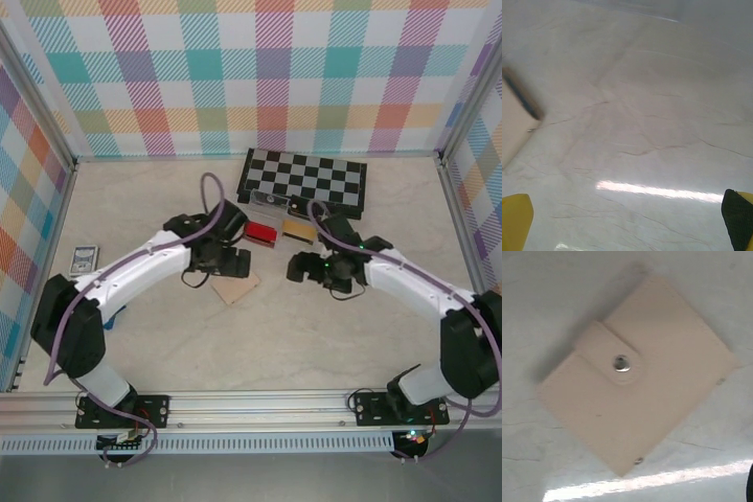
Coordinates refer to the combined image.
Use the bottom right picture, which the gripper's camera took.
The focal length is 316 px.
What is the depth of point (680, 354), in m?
0.197
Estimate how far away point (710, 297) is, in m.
0.204
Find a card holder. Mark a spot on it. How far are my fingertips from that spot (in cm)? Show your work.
Where the fingertips would meet: at (603, 480), depth ≈ 9.3 cm
Card holder: at (637, 372), depth ≈ 18.8 cm
Forward = object depth - fingertip depth = 18.8 - 9.3 = 9.5 cm
Right of the fingertips ≈ 2.1 cm
Down from the fingertips ≈ -2.8 cm
Distance = sqrt(forward^2 + right^2 + down^2) = sqrt(9.5^2 + 2.1^2 + (-2.8)^2) = 10.1 cm
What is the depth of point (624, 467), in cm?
20.3
